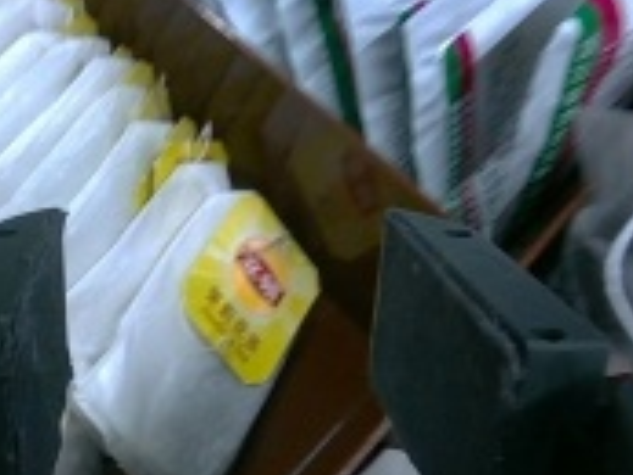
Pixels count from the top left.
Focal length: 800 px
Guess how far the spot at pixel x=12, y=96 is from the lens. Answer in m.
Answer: 0.142 meters
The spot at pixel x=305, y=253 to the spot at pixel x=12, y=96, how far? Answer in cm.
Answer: 6.7 centimeters
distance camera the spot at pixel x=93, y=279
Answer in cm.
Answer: 13.6 centimeters
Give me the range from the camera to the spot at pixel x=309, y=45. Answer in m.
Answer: 0.157 meters
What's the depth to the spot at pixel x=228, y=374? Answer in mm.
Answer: 142 millimeters
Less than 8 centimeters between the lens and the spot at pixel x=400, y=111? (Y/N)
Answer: N
